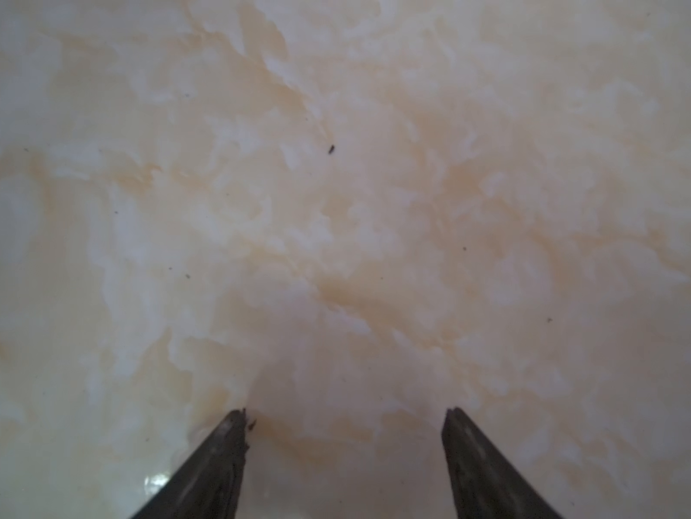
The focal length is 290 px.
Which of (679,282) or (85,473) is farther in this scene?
(679,282)

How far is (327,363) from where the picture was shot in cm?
10.4

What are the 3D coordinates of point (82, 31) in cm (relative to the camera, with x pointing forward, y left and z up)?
(11.5, 10.4, 8.4)

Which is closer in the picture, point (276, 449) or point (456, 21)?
point (276, 449)

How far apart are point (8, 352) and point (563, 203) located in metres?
0.210

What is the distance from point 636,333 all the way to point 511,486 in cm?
9.3

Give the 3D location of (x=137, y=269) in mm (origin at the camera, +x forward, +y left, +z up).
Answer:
(104, 75, -3)

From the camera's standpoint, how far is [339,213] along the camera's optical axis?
0.111m

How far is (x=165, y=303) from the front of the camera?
0.103 metres

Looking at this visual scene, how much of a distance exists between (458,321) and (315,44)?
4.66 inches

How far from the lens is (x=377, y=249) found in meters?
0.110

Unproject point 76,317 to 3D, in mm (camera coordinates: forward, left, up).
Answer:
(101, 94, -19)

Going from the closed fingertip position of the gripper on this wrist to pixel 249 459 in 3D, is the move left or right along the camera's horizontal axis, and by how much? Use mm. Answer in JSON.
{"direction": "left", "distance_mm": 31}

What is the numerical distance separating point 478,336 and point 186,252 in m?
0.112

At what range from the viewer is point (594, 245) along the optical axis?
11.5cm

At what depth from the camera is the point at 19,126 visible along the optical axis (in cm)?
10.8

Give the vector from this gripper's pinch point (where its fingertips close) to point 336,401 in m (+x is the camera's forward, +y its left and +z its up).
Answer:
(0.008, 0.002, 0.004)

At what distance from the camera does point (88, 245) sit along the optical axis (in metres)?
0.104

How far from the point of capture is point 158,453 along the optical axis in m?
0.097

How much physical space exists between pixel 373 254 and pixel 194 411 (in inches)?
3.20

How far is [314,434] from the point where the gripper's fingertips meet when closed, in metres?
0.013

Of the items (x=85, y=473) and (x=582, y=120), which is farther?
(x=582, y=120)

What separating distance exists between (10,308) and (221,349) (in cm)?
7.4

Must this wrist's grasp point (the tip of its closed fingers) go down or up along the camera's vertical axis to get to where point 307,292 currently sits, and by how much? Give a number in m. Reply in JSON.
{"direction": "up", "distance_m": 0.040}

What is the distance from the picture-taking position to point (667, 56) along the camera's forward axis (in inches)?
5.06
